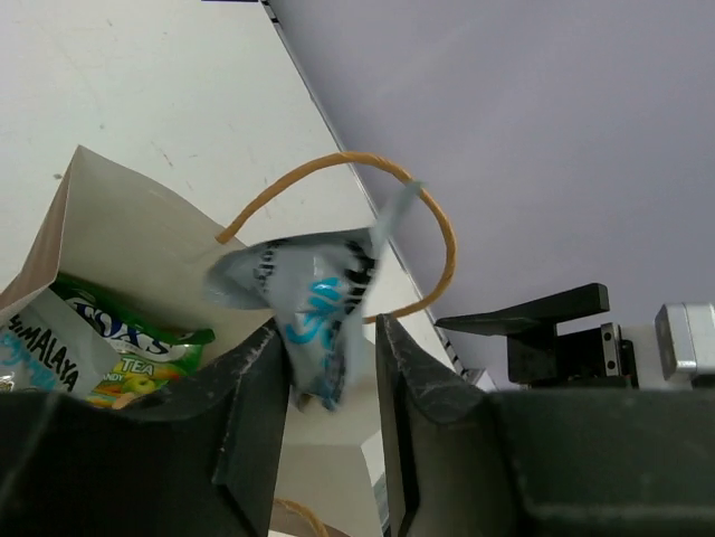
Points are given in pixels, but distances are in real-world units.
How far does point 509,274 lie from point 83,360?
0.59 m

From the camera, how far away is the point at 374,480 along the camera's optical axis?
0.56 meters

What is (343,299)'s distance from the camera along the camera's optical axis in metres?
0.13

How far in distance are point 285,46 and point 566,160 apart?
0.44m

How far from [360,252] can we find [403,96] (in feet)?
1.93

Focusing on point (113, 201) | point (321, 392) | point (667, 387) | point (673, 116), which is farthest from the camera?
point (673, 116)

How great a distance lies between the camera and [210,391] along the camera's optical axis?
0.08 m

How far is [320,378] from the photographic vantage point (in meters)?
0.13

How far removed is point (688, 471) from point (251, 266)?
12.1 centimetres

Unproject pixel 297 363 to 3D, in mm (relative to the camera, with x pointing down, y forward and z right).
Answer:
(27, 133, -16)

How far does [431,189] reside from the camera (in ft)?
2.28

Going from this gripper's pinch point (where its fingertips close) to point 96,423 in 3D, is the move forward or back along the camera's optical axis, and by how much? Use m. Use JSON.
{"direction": "back", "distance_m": 0.106}

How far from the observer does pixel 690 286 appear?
54.5cm

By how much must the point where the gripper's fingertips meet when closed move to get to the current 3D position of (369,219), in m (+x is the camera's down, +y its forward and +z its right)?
(-0.100, 0.541, 0.037)

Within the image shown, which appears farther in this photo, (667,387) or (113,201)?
(667,387)

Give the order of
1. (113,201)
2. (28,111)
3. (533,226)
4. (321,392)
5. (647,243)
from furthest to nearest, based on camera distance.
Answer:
1. (533,226)
2. (647,243)
3. (28,111)
4. (113,201)
5. (321,392)

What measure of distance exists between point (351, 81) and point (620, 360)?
1.863 ft

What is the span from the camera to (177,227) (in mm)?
204

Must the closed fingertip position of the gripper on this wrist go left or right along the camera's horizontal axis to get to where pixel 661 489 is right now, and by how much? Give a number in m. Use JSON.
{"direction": "right", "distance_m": 0.027}

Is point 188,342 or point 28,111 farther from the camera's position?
point 28,111

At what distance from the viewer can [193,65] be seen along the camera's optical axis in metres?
0.54

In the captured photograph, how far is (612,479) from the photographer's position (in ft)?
0.10

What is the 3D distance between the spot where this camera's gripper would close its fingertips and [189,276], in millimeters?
126

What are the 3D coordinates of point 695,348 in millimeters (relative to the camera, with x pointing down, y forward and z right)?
(43, 245, 196)

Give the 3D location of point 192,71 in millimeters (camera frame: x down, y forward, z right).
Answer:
(-249, 537, -193)

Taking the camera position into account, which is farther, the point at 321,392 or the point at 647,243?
the point at 647,243

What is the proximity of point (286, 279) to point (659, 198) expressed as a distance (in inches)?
22.22
